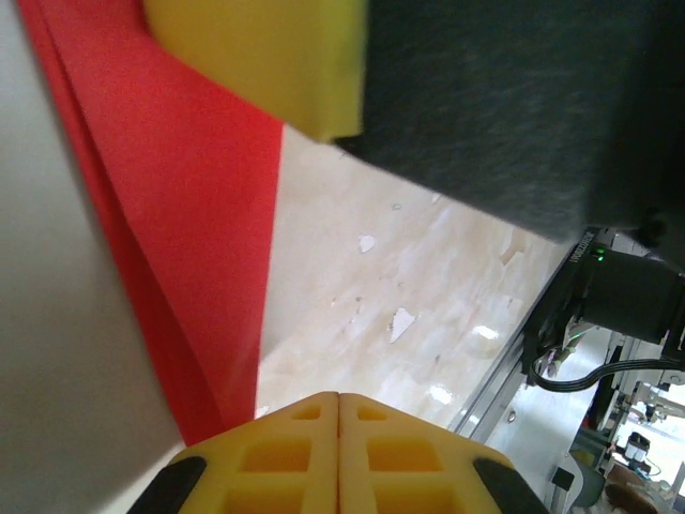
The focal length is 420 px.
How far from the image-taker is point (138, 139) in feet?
0.220

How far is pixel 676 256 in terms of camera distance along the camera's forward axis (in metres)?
0.061

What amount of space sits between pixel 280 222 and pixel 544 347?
27.3cm

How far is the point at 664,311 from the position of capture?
0.289m

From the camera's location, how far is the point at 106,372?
7.5 centimetres

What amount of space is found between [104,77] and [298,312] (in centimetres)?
6.7

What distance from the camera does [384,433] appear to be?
0.236 feet

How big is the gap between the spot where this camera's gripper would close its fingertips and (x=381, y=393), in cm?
6.7

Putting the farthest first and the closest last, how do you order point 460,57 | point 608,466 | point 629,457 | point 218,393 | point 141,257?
point 629,457, point 608,466, point 218,393, point 141,257, point 460,57

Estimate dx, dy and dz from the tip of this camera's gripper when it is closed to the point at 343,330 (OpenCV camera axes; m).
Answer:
(0.001, -0.013, 0.033)

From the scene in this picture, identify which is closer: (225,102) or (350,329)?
(225,102)

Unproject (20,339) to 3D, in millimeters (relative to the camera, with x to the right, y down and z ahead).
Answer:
(-48, 12, 64)

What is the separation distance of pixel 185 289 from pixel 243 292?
14mm

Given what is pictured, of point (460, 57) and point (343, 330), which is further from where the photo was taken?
point (343, 330)

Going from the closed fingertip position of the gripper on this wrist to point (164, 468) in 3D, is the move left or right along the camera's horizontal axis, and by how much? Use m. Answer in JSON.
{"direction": "left", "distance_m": 0.026}

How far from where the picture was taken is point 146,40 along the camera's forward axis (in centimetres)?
6.3

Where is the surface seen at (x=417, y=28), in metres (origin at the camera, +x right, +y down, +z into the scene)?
(0.008, -0.024, 0.042)

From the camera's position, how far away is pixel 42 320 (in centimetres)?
6.5

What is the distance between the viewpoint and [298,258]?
104mm

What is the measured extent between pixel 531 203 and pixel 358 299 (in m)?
0.080

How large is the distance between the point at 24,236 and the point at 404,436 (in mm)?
67

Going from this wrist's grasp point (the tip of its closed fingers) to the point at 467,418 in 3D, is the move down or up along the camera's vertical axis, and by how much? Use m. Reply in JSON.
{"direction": "down", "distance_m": 0.057}

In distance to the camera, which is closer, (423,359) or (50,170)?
(50,170)

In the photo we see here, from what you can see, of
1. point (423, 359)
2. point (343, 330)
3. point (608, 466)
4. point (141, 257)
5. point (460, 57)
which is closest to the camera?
point (460, 57)

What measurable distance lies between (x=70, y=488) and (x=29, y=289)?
1.57 inches

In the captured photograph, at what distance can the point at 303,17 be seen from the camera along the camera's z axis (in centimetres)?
4.3

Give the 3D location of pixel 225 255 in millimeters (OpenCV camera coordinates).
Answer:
(-23, -1, 86)
